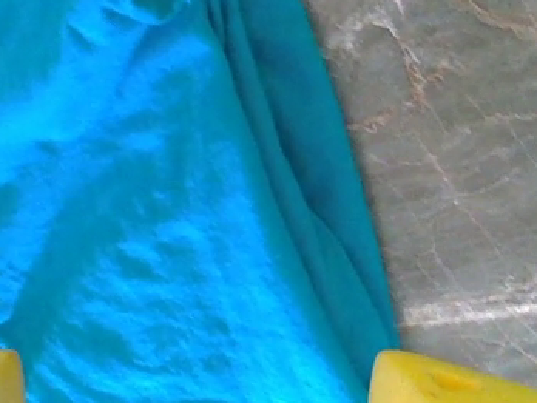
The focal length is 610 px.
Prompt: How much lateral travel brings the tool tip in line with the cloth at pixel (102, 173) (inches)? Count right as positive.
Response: -1.1

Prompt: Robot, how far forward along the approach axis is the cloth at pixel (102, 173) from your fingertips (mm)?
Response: 90

